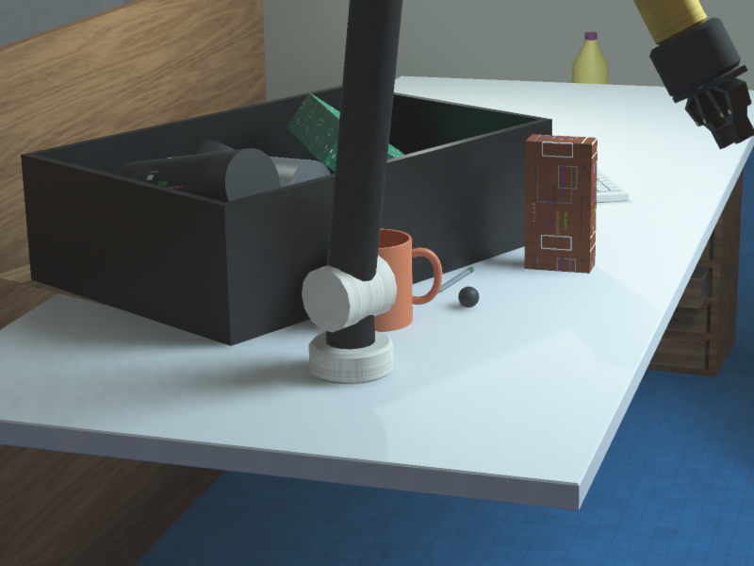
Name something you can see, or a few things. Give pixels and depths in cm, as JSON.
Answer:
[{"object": "box", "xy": [560, 203], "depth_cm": 225.1}]

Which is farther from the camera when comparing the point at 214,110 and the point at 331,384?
the point at 214,110

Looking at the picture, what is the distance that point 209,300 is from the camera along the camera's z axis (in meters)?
2.028

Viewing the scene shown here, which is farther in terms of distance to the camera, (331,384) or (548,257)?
(548,257)

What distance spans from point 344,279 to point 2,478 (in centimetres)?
110.0

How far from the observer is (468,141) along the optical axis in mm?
2259

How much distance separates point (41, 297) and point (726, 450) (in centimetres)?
161.2

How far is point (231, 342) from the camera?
2.020 metres

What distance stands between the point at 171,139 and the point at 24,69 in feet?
1.459

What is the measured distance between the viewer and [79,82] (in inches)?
114.34

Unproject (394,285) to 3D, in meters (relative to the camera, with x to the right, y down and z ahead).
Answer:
(0.019, 0.003, 1.912)

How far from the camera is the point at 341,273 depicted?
1.870m

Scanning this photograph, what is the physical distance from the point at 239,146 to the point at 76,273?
388 millimetres

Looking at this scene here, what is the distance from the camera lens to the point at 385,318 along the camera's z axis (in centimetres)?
205.6

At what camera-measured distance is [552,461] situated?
5.526ft

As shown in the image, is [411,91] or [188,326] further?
[411,91]

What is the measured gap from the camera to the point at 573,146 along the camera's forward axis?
2.223 m

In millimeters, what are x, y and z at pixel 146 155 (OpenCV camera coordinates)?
(-317, -176, 2372)
